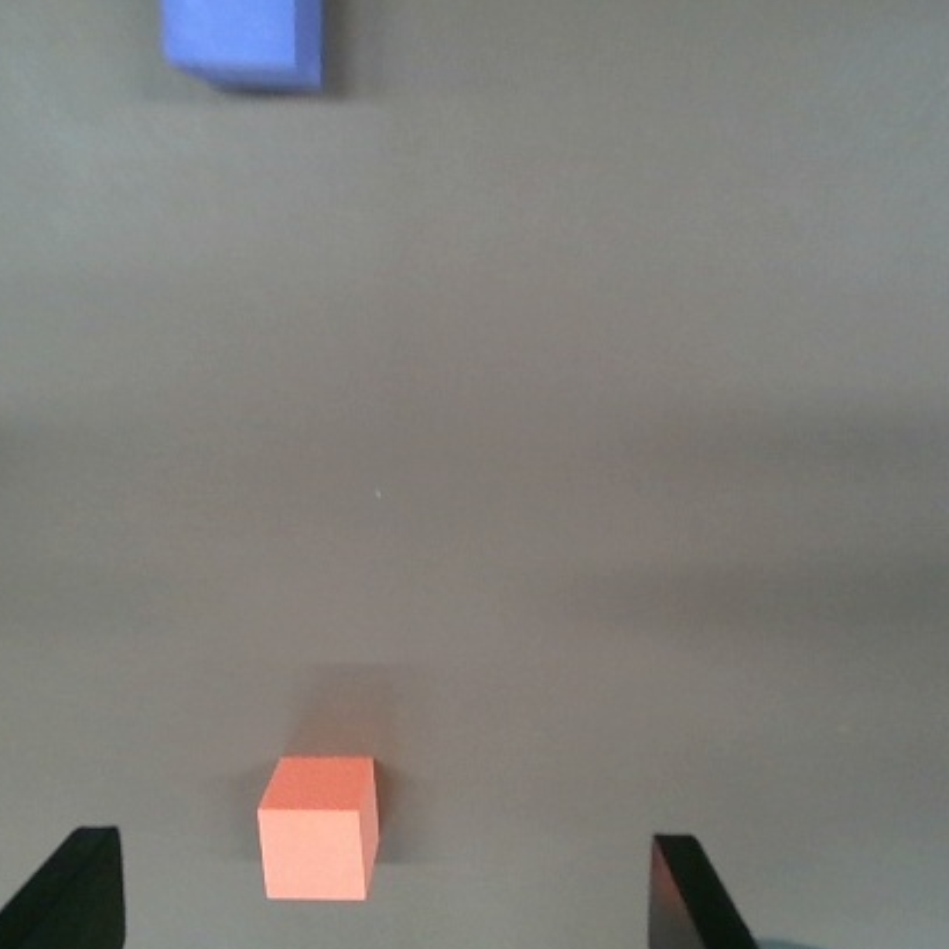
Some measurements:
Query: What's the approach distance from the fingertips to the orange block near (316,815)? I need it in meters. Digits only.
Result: 0.348
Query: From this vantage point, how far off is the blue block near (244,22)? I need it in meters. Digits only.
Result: 0.391
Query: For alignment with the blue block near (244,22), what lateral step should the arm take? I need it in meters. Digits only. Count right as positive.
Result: -0.078
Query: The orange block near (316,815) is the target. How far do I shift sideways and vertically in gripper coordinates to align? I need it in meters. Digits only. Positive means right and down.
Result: -0.066, 0.153
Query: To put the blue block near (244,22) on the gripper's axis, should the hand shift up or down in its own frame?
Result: up
